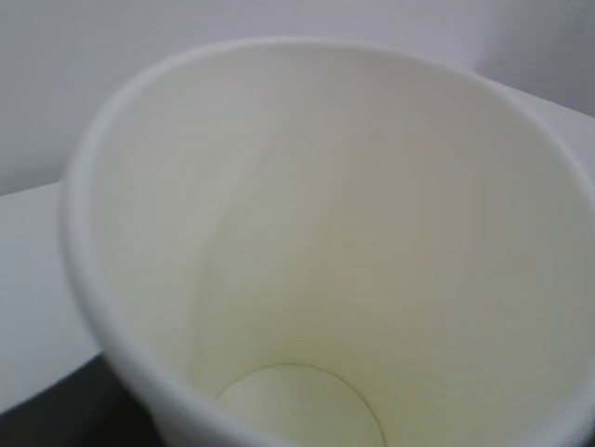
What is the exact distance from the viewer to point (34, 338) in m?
0.207

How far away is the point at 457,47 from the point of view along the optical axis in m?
0.601

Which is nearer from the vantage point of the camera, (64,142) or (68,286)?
(68,286)

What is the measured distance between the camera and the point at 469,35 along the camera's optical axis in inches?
23.84

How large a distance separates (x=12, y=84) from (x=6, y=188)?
7.3 centimetres

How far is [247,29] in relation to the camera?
1.199ft

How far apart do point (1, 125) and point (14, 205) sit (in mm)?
50

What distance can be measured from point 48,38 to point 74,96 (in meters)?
0.040

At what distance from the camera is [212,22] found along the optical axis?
0.342 m

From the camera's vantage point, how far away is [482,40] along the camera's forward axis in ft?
2.083

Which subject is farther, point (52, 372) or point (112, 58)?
point (112, 58)

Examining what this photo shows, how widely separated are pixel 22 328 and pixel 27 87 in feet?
0.500

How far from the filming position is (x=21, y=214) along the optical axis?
274mm

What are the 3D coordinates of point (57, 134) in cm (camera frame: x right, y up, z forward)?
(-16.2, 5.0, 31.1)

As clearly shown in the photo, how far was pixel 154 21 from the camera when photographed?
1.025ft

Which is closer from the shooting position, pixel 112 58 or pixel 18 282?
pixel 18 282

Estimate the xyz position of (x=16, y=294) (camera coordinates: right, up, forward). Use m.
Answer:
(-0.137, -0.042, 0.225)

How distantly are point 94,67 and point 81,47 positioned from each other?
0.015 meters

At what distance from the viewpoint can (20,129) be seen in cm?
29.4

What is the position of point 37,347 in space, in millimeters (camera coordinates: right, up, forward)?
(-114, -61, 203)
